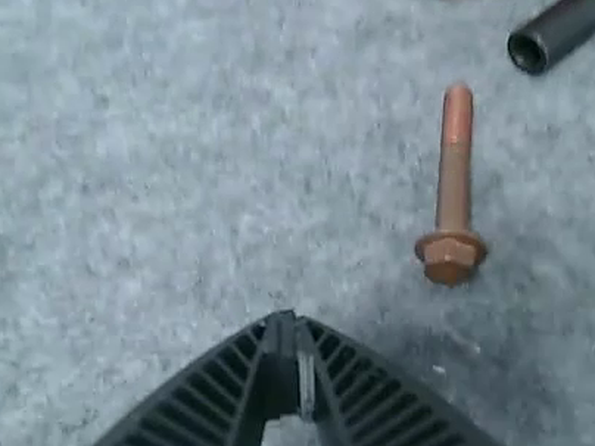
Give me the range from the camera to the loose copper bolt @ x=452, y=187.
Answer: approx. 7.9 in
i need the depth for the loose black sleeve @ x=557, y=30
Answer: approx. 8.8 in
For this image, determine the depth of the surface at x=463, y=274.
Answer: approx. 7.3 in
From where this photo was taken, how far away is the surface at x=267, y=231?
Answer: approx. 8.3 in
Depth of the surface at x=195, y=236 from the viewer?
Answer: approx. 8.4 in
